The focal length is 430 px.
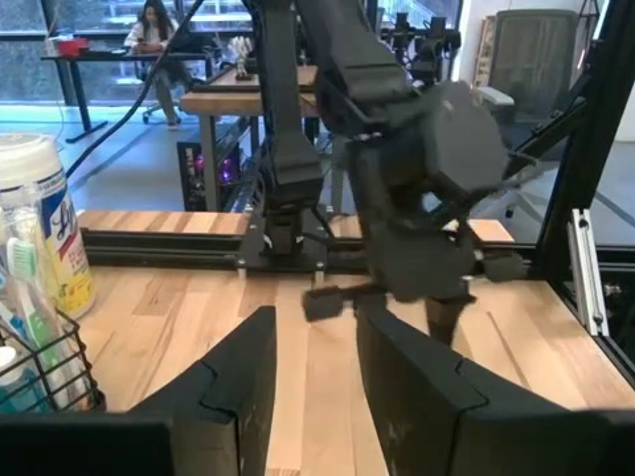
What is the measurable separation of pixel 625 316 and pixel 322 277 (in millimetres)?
415

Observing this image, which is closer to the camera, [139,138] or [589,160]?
[589,160]

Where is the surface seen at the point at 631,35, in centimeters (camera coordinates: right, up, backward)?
(31.0, 20.1, -45.0)

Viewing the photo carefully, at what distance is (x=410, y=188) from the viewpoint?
12.35 inches

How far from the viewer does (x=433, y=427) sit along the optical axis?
6.8 centimetres

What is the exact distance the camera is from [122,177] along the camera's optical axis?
3028mm

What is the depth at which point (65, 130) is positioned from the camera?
3875mm

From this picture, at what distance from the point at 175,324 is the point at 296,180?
229mm

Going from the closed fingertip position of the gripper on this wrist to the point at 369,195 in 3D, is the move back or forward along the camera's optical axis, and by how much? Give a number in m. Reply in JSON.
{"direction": "forward", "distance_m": 0.222}

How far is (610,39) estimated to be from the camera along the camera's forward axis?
458 mm

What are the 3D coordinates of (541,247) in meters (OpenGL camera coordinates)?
(0.292, -0.013, -0.585)

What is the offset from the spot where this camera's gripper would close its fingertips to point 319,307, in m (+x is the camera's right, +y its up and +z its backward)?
(0.000, -0.036, -0.239)

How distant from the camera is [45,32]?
400.9 cm

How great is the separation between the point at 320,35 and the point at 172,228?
17.69 inches

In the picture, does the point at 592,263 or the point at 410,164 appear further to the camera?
the point at 592,263

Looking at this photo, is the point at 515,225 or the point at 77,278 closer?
the point at 77,278

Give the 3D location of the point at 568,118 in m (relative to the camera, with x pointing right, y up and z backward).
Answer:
(0.277, 0.133, -0.499)

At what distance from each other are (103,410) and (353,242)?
15.38 inches

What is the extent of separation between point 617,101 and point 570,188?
10.4cm

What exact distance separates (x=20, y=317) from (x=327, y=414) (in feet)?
0.891

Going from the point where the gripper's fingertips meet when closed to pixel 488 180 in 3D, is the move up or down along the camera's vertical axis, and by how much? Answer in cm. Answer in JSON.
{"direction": "up", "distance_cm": 5.7}

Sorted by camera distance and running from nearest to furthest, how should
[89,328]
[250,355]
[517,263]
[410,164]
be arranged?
[250,355] < [410,164] < [517,263] < [89,328]

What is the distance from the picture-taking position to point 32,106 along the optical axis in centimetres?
425.3

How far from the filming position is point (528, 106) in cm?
249.3

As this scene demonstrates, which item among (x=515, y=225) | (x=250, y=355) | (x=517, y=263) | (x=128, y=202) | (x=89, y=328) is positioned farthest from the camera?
(x=128, y=202)

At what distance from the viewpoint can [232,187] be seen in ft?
7.636

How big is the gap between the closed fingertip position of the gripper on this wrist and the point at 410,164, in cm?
21.0
